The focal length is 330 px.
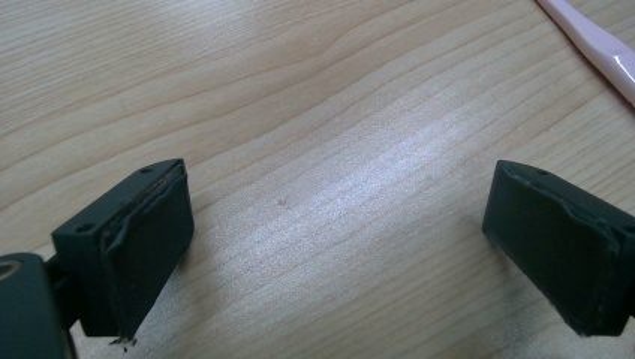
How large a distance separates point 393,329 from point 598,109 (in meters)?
0.112

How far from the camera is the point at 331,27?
134 millimetres

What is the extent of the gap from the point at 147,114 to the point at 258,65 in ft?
0.146

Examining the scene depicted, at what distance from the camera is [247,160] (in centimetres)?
10.9

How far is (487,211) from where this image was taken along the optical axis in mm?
97

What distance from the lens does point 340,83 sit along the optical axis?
0.123 meters

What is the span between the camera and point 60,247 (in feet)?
0.182

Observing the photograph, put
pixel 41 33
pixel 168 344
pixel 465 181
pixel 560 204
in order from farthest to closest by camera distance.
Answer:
pixel 41 33
pixel 465 181
pixel 168 344
pixel 560 204

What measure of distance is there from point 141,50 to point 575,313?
0.517 feet

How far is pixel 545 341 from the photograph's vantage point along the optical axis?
0.293 ft

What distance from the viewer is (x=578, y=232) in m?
0.062

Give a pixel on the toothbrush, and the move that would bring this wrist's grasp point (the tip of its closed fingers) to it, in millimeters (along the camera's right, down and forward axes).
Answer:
(592,41), offset (101, -58, 19)

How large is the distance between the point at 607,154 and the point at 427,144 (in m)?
0.063

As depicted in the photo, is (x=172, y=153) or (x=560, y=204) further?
(x=172, y=153)

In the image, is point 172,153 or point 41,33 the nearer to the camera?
point 172,153

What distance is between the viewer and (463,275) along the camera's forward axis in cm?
9.6

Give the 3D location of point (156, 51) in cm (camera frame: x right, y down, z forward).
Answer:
(-6.4, -5.1, 12.8)

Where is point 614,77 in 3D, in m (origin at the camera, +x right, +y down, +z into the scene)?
(0.115, -0.040, 0.125)
